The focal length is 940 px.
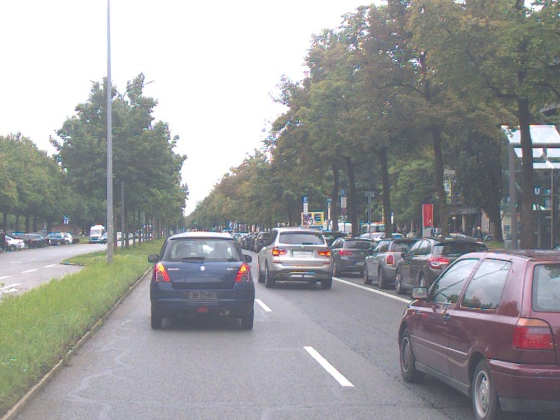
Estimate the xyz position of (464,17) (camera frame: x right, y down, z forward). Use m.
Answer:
(4.34, -4.31, 22.48)

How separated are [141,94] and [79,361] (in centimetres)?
4247

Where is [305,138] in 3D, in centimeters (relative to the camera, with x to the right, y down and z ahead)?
(125, -339, 4673)

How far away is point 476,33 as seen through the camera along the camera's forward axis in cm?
2246

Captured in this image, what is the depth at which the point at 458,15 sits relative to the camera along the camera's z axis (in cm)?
2247

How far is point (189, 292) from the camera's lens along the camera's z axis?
13926mm

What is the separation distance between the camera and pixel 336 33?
129 ft

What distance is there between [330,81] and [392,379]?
31.1 meters

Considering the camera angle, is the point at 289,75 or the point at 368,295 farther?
the point at 289,75

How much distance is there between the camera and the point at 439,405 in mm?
8693

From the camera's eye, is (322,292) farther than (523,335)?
Yes

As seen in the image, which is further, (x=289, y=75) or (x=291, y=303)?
(x=289, y=75)

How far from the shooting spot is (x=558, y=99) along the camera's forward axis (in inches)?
998

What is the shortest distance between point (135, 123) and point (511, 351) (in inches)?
1782

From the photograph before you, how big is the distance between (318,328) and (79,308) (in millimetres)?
3891

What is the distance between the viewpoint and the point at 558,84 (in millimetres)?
24174

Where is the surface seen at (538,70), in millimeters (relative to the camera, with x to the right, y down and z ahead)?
(5896, -3033, 21966)

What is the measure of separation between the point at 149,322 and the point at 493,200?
2629 inches

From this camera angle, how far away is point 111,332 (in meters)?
14.0

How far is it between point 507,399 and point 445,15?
648 inches

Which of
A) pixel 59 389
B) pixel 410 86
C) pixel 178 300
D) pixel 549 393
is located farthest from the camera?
pixel 410 86

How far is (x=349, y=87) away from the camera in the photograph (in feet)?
124

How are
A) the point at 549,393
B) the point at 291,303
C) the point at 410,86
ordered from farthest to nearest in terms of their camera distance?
1. the point at 410,86
2. the point at 291,303
3. the point at 549,393
